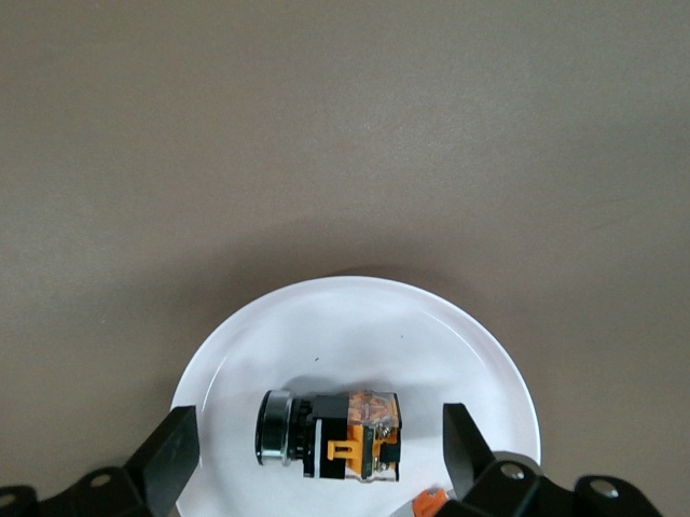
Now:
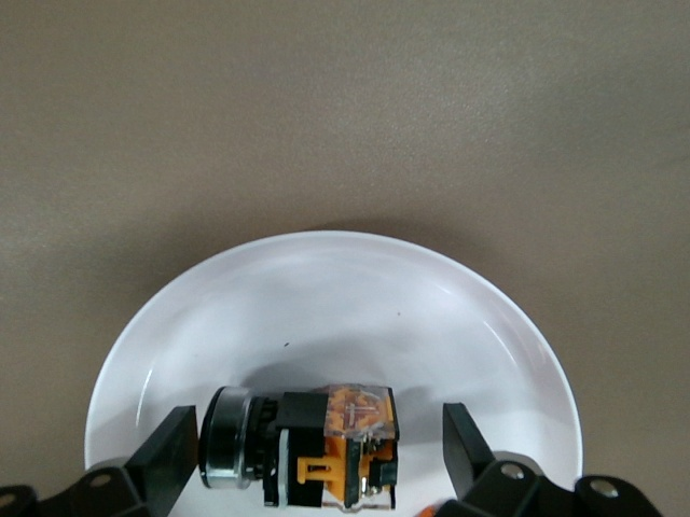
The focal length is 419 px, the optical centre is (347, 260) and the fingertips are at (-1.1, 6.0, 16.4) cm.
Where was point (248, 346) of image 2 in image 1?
[288, 360]
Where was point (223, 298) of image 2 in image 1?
[270, 324]
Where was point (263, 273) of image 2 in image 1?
[299, 305]
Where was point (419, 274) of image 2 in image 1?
[417, 306]
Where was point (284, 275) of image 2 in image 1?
[314, 307]
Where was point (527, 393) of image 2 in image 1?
[497, 393]
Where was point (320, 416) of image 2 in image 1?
[344, 412]
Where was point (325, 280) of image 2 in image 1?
[345, 311]
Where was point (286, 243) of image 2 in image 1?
[318, 285]
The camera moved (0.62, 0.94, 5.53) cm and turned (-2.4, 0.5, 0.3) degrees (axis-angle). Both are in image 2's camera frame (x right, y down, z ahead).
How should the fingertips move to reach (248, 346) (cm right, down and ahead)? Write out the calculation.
In image 1: (288, 360)
Lens distortion: small
Without the rotation = (288, 360) rotated by (2.4, -0.5, -0.3) degrees = (285, 342)
Disparity in x = 285 − 248 = 37 px
Pixels from centre = 285 − 347 = -62 px
Depth = (focal length × move right − pixels from centre × move ahead) / disparity = (419 × 0.62 − (-62) × 5.53) / 37 = (259.78 − (-342.86)) / 37 = 602.64 / 37 = 16.3 cm
Right of the camera = (x − centre x) × depth / focal length = (248 − 347) × 16.3 / 419 = -3.9 cm
Down from the camera = (y − centre y) × depth / focal length = (346 − 260) × 16.3 / 419 = 3.3 cm
From the fingertips = (right, down, depth) − fingertips = (-3.9, 3.3, 16.3) − (-1.1, 6.0, 16.4) = (-2.8, -2.7, -0.1) cm
If I closed now, would that point be between the fingertips? no
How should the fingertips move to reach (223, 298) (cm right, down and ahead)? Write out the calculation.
In image 1: (270, 324)
Lens distortion: small
Without the rotation = (270, 324) rotated by (2.4, -0.5, -0.3) degrees = (267, 307)
Disparity in x = 267 − 223 = 44 px
Pixels from centre = 267 − 347 = -80 px
Depth = (focal length × move right − pixels from centre × move ahead) / disparity = (419 × 0.62 − (-80) × 5.53) / 44 = (259.78 − (-442.4)) / 44 = 702.18 / 44 = 16.0 cm
Right of the camera = (x − centre x) × depth / focal length = (223 − 347) × 16.0 / 419 = -4.7 cm
Down from the camera = (y − centre y) × depth / focal length = (298 − 260) × 16.0 / 419 = 1.5 cm
From the fingertips = (right, down, depth) − fingertips = (-4.7, 1.5, 16.0) − (-1.1, 6.0, 16.4) = (-3.6, -4.5, -0.4) cm
If I closed now, would that point be between the fingertips? no
